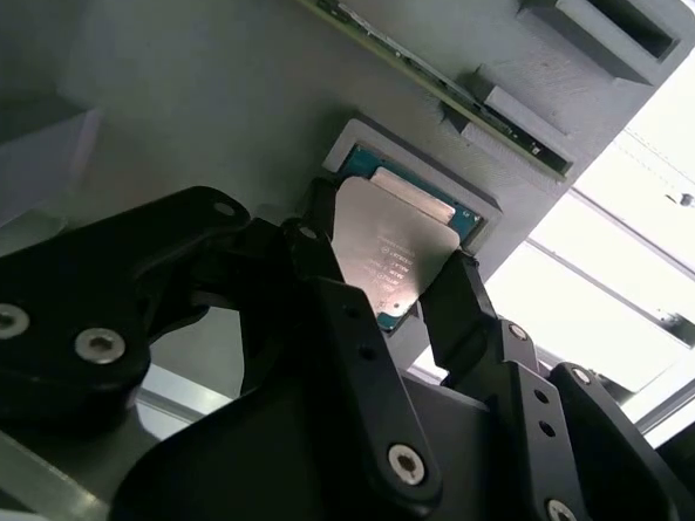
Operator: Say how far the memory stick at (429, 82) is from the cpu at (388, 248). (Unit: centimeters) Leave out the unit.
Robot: 5.0
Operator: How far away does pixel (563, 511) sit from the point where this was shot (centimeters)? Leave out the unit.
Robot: 6.6
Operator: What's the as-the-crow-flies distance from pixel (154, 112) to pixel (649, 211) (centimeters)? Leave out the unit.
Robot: 17.3
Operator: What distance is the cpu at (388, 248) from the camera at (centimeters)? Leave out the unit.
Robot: 14.5
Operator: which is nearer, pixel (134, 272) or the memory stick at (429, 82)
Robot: pixel (134, 272)
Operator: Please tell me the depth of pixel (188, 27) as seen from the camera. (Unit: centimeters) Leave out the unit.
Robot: 13.5
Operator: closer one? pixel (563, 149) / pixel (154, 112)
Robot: pixel (563, 149)
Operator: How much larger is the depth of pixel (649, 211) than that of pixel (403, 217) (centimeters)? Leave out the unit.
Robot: 2.3
